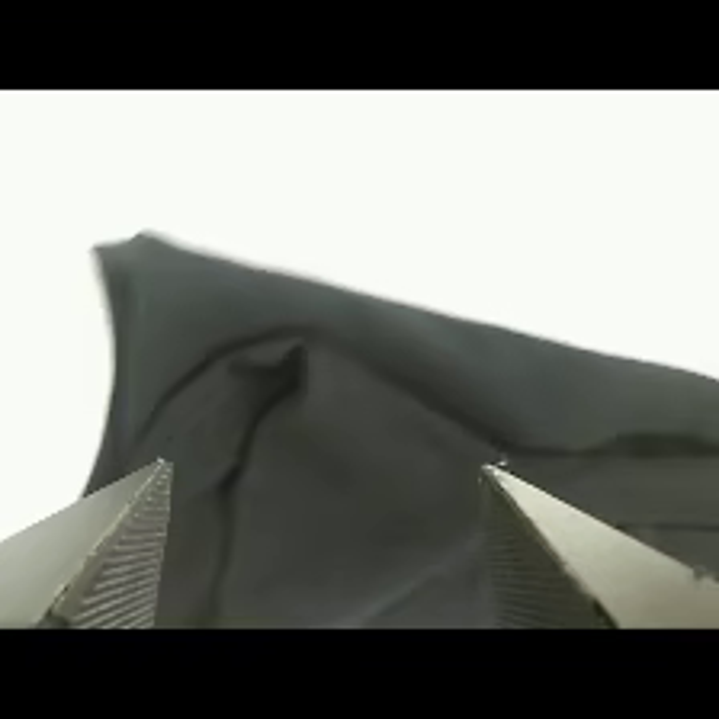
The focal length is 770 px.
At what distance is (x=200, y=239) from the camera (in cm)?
30.0

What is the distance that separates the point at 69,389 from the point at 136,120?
0.339 feet

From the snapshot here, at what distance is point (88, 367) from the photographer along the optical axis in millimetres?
289

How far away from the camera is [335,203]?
31.9 centimetres

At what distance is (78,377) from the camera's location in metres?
0.29

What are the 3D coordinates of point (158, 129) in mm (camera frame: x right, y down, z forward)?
(-66, -91, 289)

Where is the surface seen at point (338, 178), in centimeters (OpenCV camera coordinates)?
(0.1, -8.0, 31.8)

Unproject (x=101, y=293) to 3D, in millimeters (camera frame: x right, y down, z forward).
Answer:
(-87, -29, 287)

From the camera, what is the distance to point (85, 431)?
0.955 feet

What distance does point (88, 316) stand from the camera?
11.28 inches

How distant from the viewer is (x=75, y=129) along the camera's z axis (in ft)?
0.91

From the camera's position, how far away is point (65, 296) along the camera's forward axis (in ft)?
0.93

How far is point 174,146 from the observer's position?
11.50 inches
